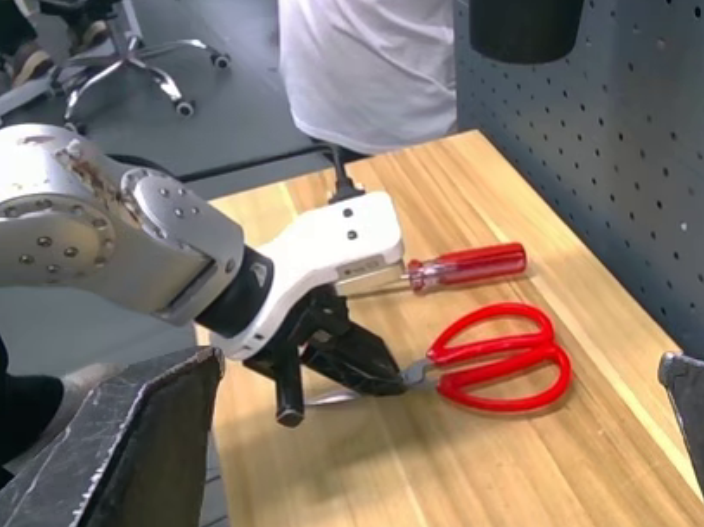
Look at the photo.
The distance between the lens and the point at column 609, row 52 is 42.7 cm.
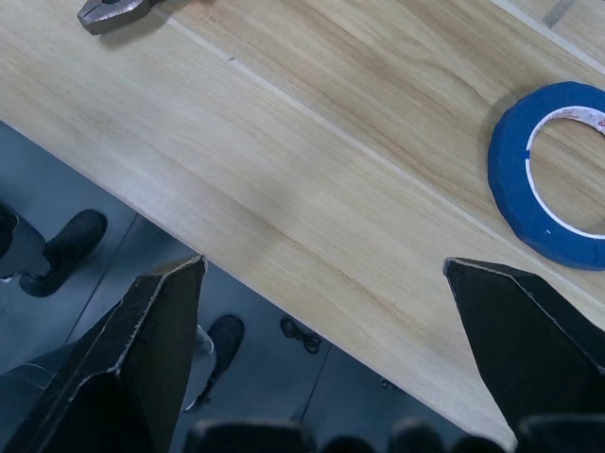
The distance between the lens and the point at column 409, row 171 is 21.4 cm.
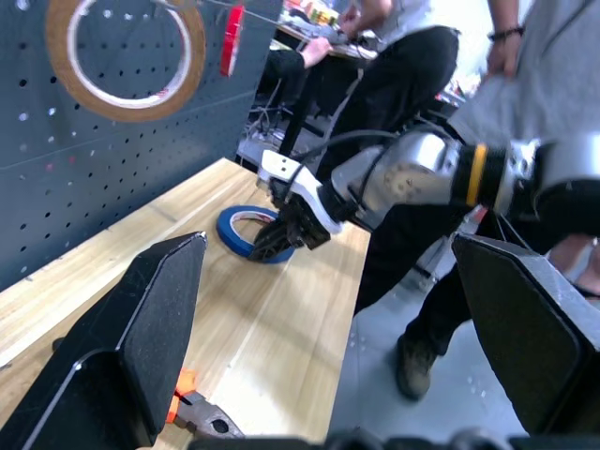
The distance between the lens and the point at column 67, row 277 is 33.7 cm.
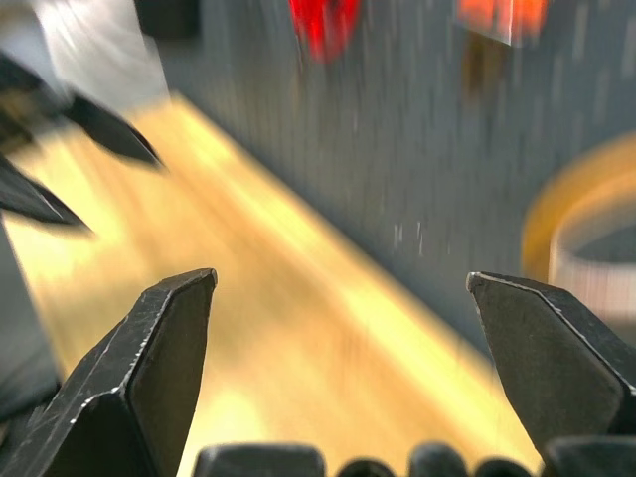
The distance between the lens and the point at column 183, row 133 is 53.7 cm.
